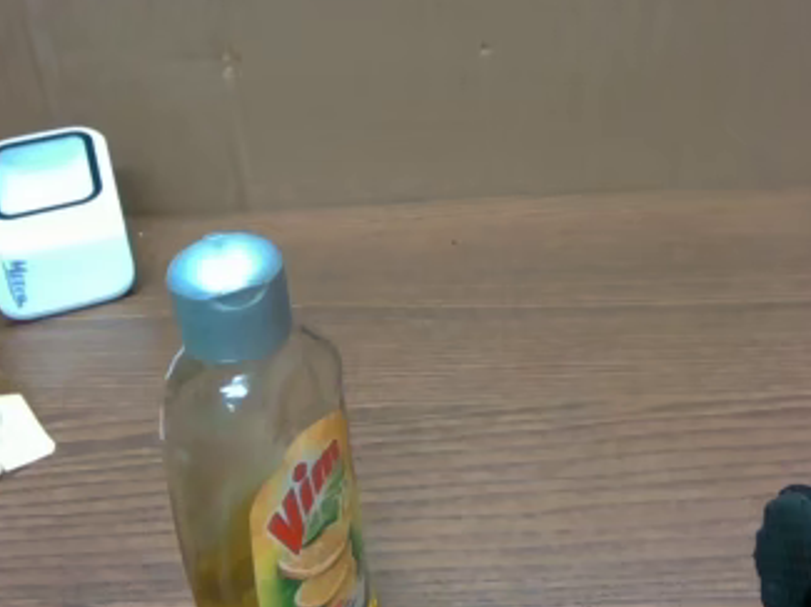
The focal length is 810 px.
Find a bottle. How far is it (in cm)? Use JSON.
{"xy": [263, 483], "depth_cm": 22.6}
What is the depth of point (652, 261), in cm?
51.8
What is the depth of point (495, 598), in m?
0.302
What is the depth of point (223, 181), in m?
0.653
